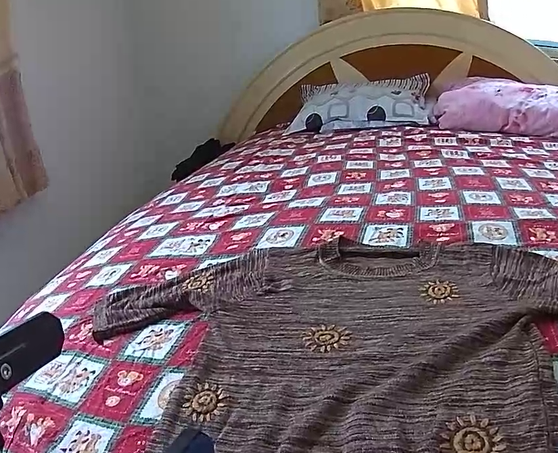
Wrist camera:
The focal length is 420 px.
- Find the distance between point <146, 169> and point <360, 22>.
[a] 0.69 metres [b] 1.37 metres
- [b]
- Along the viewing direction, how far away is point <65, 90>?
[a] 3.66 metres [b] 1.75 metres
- [b]
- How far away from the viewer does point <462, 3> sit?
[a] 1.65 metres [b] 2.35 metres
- [a]
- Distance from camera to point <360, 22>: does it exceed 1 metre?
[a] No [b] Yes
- [b]
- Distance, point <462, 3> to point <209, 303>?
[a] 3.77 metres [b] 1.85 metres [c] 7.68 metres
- [b]
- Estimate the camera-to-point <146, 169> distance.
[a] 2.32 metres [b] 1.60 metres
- [a]
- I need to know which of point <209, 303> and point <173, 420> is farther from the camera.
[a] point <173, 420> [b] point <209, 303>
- [b]
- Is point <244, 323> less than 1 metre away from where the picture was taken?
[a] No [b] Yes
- [b]
